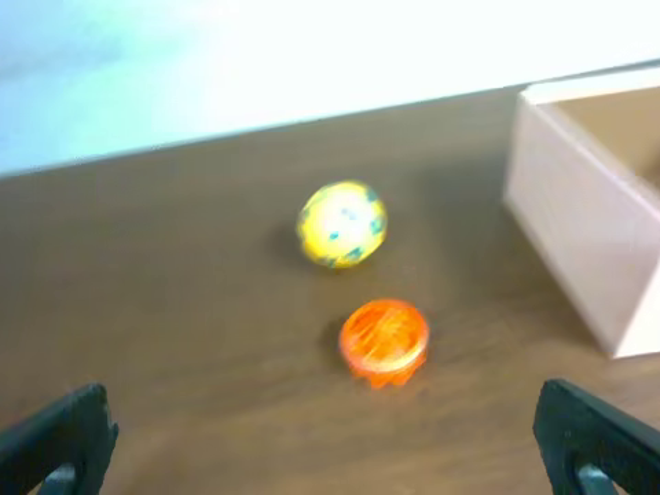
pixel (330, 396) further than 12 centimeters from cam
yes

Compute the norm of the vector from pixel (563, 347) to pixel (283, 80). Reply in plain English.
Best guess: 45.8 centimeters.

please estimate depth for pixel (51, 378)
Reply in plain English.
Around 31.5 centimeters.

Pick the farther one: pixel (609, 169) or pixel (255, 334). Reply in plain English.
Pixel (255, 334), I'd say.

